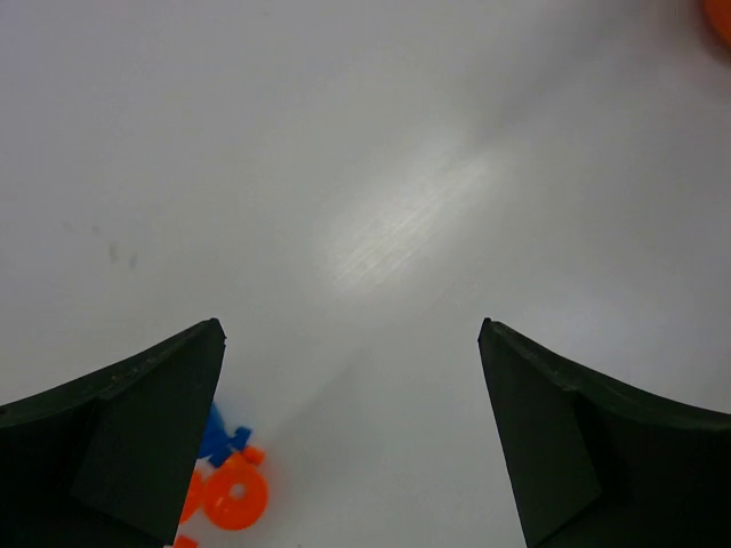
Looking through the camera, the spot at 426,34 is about 39.8 centimeters away.
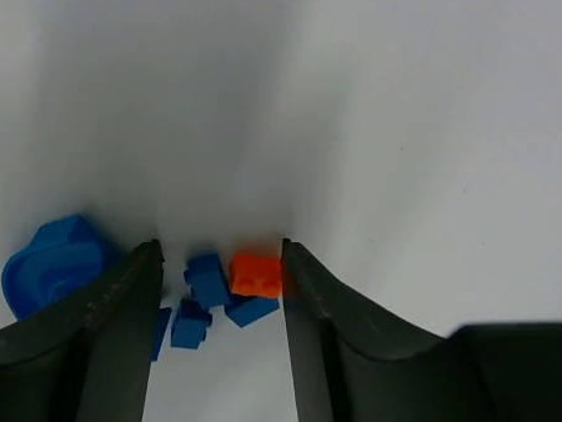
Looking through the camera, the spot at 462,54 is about 12.2 centimeters away.
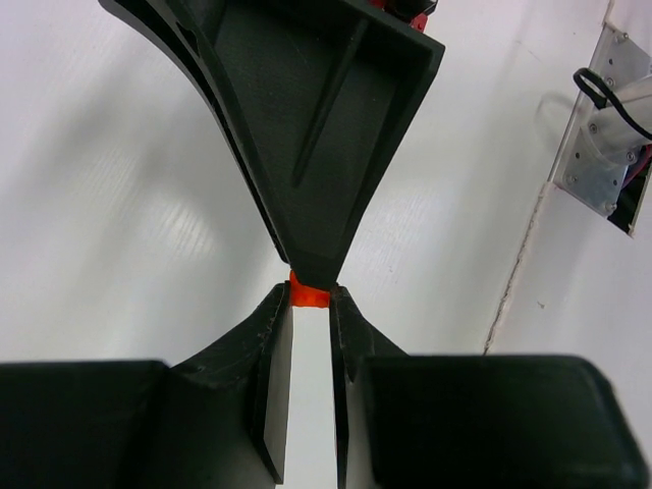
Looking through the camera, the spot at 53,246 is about 27.4 centimeters away.
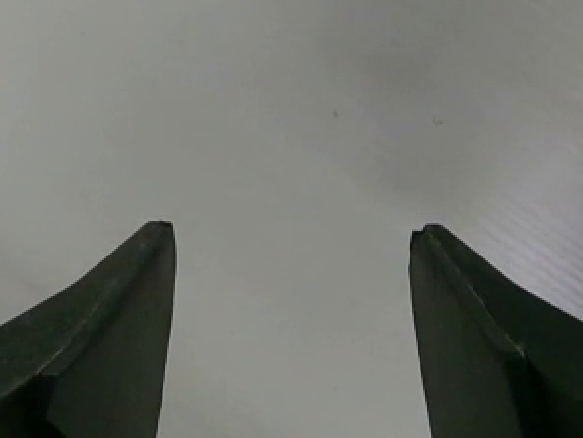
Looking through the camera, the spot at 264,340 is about 36.1 centimeters away.
